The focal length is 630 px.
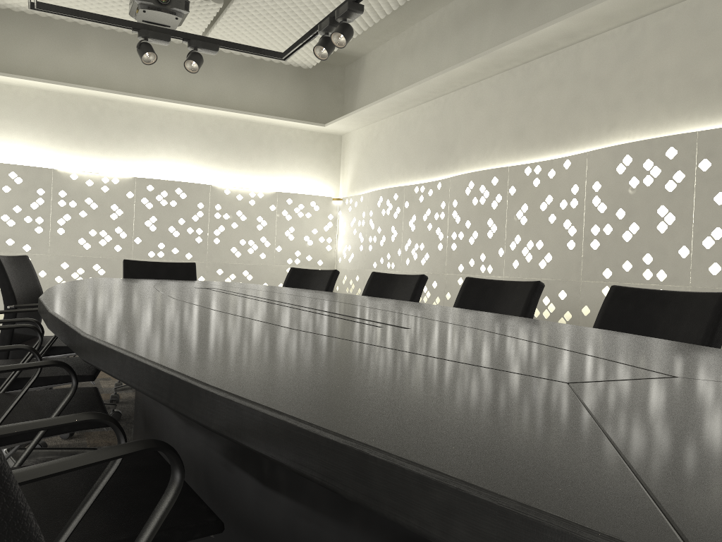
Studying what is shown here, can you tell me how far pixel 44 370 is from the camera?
2042mm

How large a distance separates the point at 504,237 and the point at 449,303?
2.23 ft

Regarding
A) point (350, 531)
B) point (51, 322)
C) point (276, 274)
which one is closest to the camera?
point (350, 531)

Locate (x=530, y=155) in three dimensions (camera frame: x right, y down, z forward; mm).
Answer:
(982, -668, 3621)

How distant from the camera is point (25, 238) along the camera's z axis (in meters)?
4.66

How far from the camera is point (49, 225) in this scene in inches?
186

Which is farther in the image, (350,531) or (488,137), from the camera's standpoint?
(488,137)

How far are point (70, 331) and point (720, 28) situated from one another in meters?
2.78

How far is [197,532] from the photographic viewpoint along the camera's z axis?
0.91 metres

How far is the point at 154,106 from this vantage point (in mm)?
5156

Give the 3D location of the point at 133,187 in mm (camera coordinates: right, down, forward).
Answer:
(-1815, -667, 4991)

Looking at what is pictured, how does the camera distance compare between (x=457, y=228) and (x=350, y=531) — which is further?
(x=457, y=228)

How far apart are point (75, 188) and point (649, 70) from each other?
13.2 feet

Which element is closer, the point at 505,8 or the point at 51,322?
the point at 51,322

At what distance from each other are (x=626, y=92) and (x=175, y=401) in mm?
2992

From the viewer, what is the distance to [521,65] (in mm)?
3722

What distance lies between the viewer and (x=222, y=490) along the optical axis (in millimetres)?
1221

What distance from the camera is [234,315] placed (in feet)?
4.37

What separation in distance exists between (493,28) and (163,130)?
9.23 feet

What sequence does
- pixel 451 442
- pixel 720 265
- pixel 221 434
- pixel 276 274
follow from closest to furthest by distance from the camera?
pixel 451 442, pixel 221 434, pixel 720 265, pixel 276 274

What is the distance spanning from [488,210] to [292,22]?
6.55 feet

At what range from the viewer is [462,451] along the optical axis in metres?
0.40

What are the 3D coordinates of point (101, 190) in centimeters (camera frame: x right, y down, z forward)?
(-203, -63, 489)
